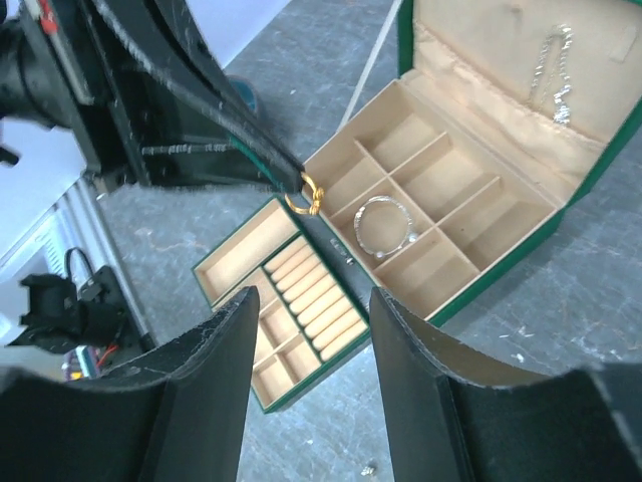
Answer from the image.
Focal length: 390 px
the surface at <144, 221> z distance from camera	62.7 centimeters
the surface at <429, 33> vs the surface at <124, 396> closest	The surface at <124, 396>
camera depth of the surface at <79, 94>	17.3 centimeters
